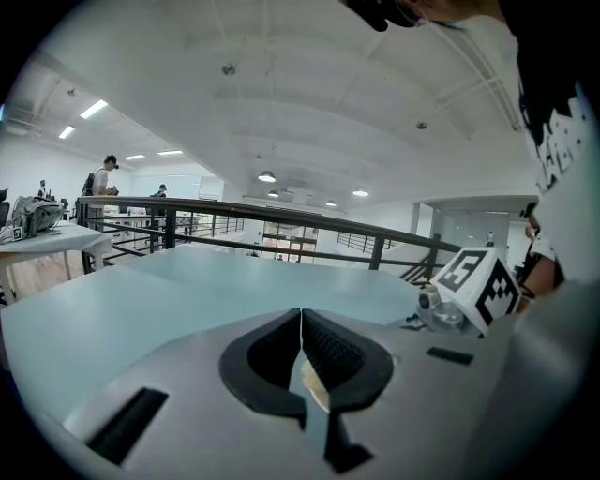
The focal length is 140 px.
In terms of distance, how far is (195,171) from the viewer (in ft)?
13.467

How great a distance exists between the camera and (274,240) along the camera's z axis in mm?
6500

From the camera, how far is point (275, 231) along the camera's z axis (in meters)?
6.546

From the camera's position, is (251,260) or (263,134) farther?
(263,134)

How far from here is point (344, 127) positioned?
287.1 cm

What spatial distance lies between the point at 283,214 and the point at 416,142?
14.184 feet

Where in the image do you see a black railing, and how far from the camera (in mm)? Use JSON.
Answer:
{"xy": [234, 211], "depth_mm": 732}

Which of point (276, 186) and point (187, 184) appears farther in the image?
point (276, 186)

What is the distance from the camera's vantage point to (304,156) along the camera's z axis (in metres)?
4.317

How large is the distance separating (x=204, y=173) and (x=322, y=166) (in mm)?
4181

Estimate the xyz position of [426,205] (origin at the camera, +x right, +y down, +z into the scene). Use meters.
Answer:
(4.243, -1.120, 3.738)

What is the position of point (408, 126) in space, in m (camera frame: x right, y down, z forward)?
(2.515, -2.604, 2.249)

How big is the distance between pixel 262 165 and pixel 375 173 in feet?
14.008

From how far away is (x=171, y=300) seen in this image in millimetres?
233

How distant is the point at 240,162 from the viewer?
471.0 cm

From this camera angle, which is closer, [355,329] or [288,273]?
[355,329]

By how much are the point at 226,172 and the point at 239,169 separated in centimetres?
97.9

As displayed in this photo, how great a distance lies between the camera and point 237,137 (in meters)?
3.542
